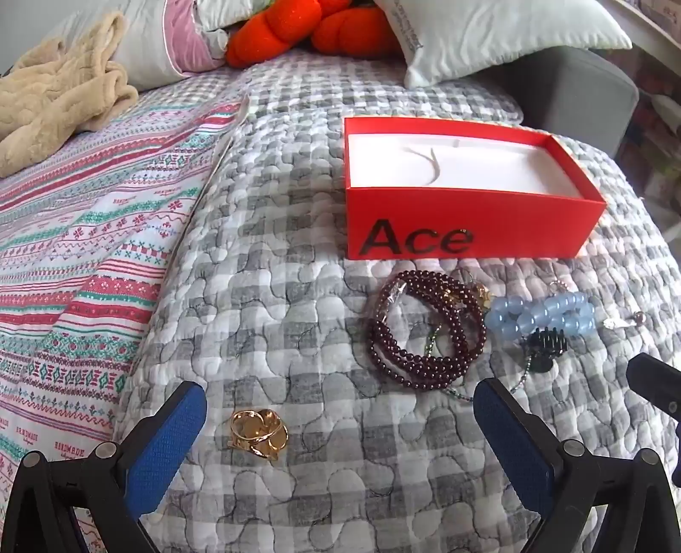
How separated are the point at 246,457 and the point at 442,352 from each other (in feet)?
0.380

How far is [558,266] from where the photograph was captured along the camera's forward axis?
19.2 cm

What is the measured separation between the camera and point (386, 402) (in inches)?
5.79

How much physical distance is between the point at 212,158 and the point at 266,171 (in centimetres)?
12.7

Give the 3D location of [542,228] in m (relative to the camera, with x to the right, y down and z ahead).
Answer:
(0.133, -0.038, 0.173)

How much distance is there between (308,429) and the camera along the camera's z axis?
14.0 cm

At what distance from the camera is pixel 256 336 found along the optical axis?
17.2 cm

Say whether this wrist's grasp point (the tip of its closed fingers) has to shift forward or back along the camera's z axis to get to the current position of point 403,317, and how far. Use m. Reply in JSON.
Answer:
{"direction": "forward", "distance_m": 0.046}

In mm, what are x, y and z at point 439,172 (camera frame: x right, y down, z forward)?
(68, -79, 202)

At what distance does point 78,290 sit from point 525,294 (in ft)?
1.319

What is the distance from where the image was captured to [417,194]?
158mm

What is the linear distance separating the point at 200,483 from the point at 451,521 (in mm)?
122

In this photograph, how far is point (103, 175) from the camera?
397 millimetres

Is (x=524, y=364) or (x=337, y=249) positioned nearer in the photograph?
(x=524, y=364)

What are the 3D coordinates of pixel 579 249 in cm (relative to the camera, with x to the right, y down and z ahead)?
(18.1, -2.8, 18.7)

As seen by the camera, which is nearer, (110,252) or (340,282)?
(340,282)

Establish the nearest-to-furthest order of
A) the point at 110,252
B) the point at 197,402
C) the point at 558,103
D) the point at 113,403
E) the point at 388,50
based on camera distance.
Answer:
the point at 197,402 → the point at 113,403 → the point at 110,252 → the point at 558,103 → the point at 388,50

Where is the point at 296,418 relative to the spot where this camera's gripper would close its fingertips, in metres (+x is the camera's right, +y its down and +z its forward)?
(-0.022, 0.030, 0.012)

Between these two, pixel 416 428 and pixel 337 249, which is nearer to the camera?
pixel 416 428

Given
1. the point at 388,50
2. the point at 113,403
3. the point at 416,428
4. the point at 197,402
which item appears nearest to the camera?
the point at 197,402

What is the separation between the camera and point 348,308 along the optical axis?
181 millimetres

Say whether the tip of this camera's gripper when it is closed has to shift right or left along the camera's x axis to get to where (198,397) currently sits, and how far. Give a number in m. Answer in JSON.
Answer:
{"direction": "left", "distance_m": 0.050}

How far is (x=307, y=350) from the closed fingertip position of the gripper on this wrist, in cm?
3.9

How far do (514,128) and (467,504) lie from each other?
0.859 ft

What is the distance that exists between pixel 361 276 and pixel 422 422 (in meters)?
0.096

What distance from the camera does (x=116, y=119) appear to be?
1.639 ft

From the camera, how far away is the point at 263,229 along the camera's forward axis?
224 millimetres
